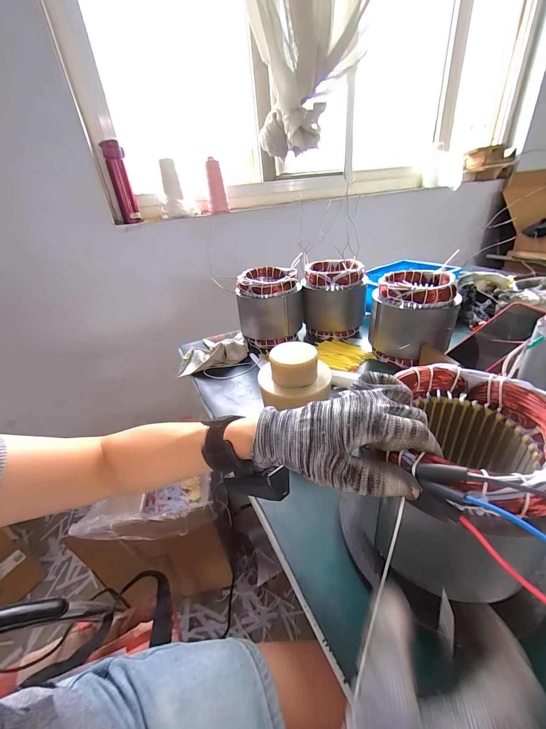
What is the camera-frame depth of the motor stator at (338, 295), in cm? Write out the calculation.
Edges: (334, 259), (334, 339)
True span across the line of sight ≈ 20.2 cm
Span in the image = 339 − 259 = 80 px
Focal length ≈ 290 px
Depth = focal length × true span ÷ span in the image = 290 × 20.2 ÷ 80 = 73.2 cm
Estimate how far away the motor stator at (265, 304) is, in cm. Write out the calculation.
Edges: (268, 266), (268, 351)
True span across the line of sight ≈ 21.0 cm
Span in the image = 351 − 266 = 85 px
Depth = focal length × true span ÷ span in the image = 290 × 21.0 ÷ 85 = 71.6 cm
